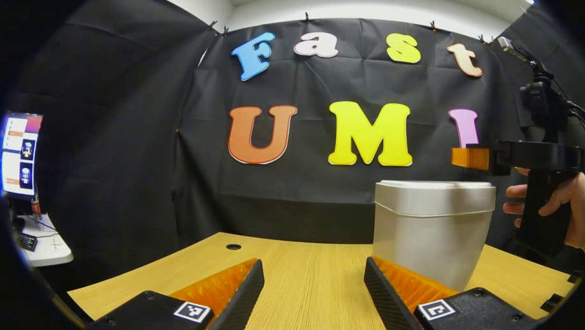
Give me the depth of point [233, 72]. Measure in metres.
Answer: 0.873 metres.
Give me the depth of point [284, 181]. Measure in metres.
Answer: 0.768 metres.
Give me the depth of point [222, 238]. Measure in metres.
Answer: 0.626 metres.
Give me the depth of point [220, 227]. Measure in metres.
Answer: 0.811 metres.
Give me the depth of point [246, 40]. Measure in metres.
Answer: 0.880 metres.
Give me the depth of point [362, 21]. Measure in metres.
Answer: 0.806 metres.
